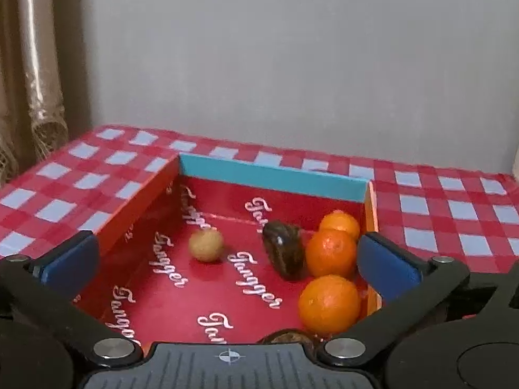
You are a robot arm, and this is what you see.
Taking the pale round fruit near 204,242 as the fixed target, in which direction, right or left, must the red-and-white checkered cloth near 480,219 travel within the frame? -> left
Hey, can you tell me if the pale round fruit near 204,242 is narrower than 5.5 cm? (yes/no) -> Yes
